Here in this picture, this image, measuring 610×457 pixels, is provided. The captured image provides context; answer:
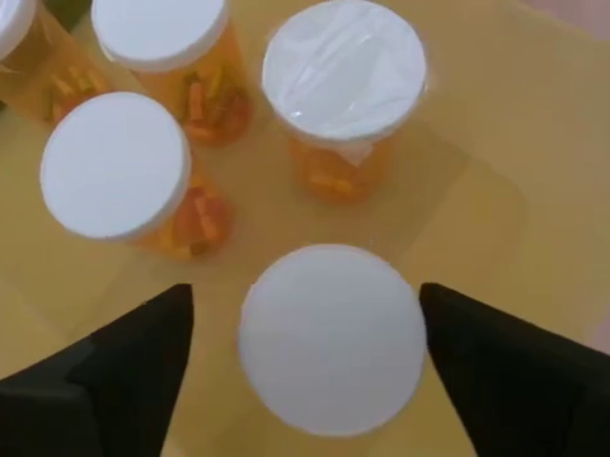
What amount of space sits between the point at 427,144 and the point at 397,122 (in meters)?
0.07

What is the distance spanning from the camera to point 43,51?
14.5 cm

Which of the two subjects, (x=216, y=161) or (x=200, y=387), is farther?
(x=216, y=161)

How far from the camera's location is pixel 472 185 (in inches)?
6.87

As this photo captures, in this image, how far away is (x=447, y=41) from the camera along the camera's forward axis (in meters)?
0.19

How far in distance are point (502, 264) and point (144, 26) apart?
15.4 cm

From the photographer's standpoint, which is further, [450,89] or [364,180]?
[450,89]

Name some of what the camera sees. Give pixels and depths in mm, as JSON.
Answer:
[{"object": "white-capped medicine bottle", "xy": [332, 337], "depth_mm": 95}]

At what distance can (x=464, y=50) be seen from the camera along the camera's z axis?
190 millimetres

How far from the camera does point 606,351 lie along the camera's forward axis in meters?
0.16

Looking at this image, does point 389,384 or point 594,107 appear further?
point 594,107

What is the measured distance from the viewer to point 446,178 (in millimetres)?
176

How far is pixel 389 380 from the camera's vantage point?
0.09m

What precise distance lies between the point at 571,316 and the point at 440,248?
53 mm

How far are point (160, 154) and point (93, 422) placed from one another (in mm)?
75

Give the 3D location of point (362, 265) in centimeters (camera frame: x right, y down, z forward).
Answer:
(1.4, 0.9, 10.0)

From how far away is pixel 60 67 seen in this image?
6.14 inches

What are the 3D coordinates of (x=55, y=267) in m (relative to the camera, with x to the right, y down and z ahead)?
(-0.114, 0.018, 0.177)
